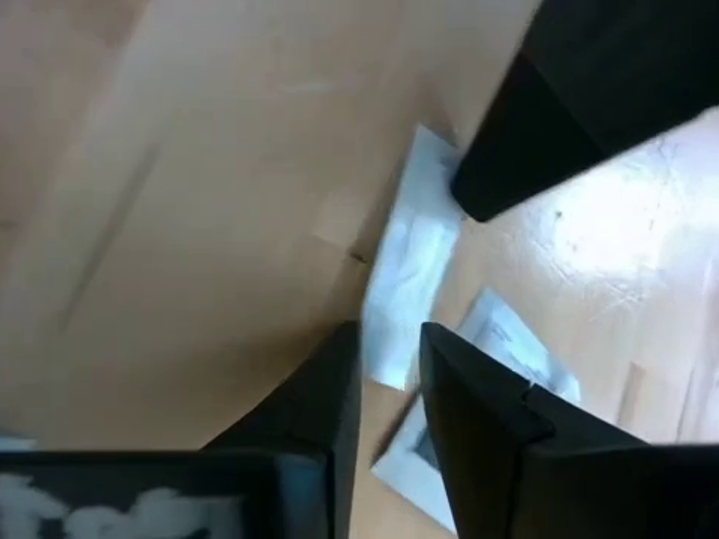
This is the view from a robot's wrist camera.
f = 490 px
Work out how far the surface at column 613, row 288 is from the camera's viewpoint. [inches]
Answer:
The surface at column 613, row 288 sits about 6.2 inches away.
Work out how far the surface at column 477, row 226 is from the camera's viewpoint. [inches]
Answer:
The surface at column 477, row 226 sits about 4.9 inches away.
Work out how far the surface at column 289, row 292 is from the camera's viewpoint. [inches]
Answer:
The surface at column 289, row 292 sits about 3.9 inches away.
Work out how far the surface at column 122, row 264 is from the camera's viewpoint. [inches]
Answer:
The surface at column 122, row 264 sits about 3.2 inches away.
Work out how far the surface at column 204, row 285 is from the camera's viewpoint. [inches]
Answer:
The surface at column 204, row 285 sits about 3.5 inches away.
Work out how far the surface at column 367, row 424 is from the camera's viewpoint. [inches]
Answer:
The surface at column 367, row 424 sits about 4.3 inches away.
